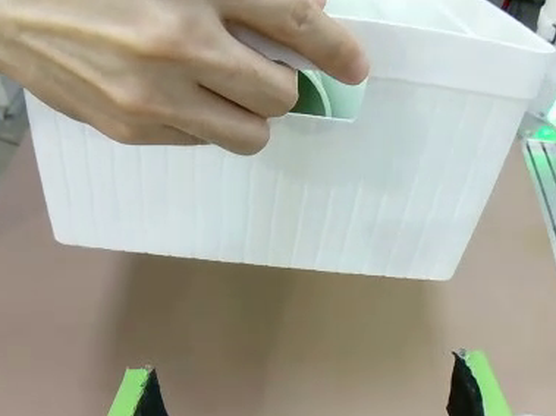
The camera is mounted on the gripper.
quick q: the basket @ x=385, y=169 under 20 centimetres from the cam?
no

How far does the camera sit from pixel x=549, y=144?
81.2 centimetres

How far off is pixel x=395, y=334 from whoever took this picture?
44.3 centimetres

i need the depth for pixel x=195, y=119
17.4 centimetres

